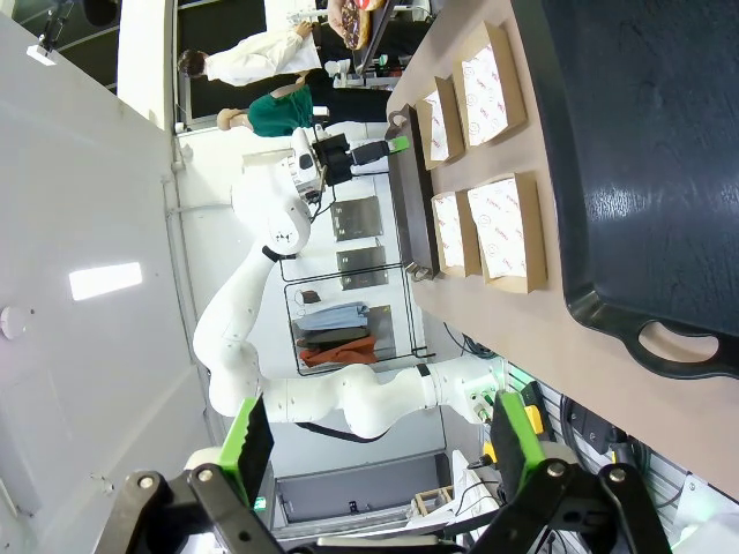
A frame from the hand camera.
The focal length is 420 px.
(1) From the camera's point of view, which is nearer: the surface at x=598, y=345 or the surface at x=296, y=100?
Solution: The surface at x=598, y=345.
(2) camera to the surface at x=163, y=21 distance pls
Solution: Roughly 341 centimeters.
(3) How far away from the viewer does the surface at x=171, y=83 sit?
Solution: Roughly 374 centimeters.
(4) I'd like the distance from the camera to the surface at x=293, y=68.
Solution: Roughly 214 centimeters.
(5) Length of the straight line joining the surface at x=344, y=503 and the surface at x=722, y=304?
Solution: Roughly 483 centimeters.
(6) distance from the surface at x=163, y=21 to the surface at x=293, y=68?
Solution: Roughly 269 centimeters.
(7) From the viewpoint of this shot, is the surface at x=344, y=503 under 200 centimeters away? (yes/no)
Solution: No.
